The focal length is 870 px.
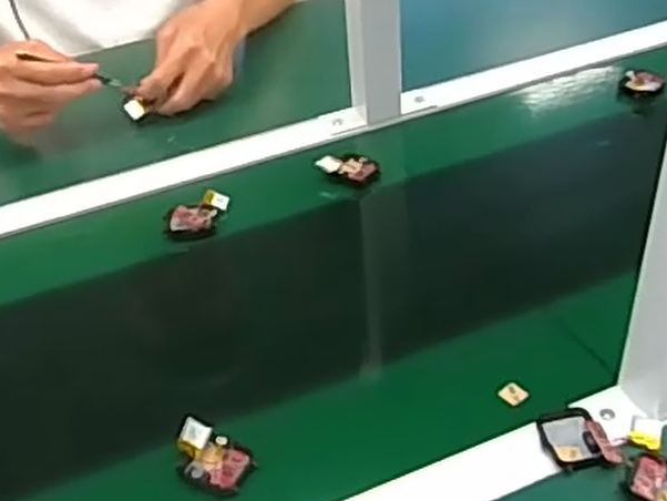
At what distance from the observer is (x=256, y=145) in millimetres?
853

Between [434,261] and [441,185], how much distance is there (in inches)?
3.61

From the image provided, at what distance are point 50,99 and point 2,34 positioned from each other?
26.8 cm

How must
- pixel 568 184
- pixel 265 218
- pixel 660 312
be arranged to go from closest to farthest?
pixel 660 312 < pixel 265 218 < pixel 568 184

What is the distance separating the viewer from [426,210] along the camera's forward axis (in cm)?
95.1

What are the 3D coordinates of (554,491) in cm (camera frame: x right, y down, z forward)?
(13.5, 14.7, 52.8)

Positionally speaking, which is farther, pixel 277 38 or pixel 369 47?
pixel 277 38

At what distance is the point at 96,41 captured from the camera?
3.545 feet

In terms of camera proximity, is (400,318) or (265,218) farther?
(400,318)

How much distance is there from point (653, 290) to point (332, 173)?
0.353 metres

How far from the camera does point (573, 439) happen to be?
1.807ft

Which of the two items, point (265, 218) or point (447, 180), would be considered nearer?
point (265, 218)

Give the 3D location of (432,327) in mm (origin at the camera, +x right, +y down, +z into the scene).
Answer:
(115, 89, 1009)

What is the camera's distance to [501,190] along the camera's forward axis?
3.005 feet

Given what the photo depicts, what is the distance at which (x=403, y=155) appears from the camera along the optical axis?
0.905m

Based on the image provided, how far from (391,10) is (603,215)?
29.0 cm

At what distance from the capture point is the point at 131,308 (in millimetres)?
1176

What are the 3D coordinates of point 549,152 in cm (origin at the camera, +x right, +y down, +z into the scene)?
(21.6, -9.8, 87.6)

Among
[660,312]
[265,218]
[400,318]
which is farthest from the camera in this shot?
[400,318]

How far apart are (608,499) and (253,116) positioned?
609 mm

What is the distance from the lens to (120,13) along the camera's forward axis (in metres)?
1.080

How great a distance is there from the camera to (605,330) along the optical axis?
2.068 feet

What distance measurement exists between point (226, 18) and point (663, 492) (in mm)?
641
